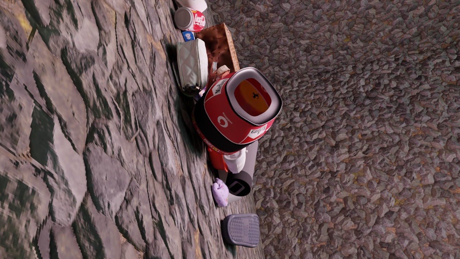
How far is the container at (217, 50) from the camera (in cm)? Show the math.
Opposite edges: (209, 26), (231, 72)
Actual size across the view ≈ 17.1 cm
Apparent size = √((231 - 209)² + (72 - 26)²) = 51 px
Focal length ≈ 330 px
Distance from the camera = focal length · actual size / apparent size = 330 · 17.1 / 51 = 110.6 cm
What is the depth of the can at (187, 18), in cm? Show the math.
Opposite edges: (173, 18), (205, 18)
Actual size across the view ≈ 9.4 cm
Apparent size = 205 - 173 = 32 px
Distance from the camera = focal length · actual size / apparent size = 330 · 9.4 / 32 = 96.9 cm
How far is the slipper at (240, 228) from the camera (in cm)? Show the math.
Opposite edges: (221, 229), (259, 229)
Actual size across the view ≈ 12.6 cm
Apparent size = 259 - 221 = 38 px
Distance from the camera = focal length · actual size / apparent size = 330 · 12.6 / 38 = 109.4 cm
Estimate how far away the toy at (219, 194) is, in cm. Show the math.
Opposite edges: (217, 178), (223, 206)
Actual size across the view ≈ 8.8 cm
Apparent size = √((223 - 217)² + (206 - 178)²) = 29 px
Distance from the camera = focal length · actual size / apparent size = 330 · 8.8 / 29 = 100.1 cm
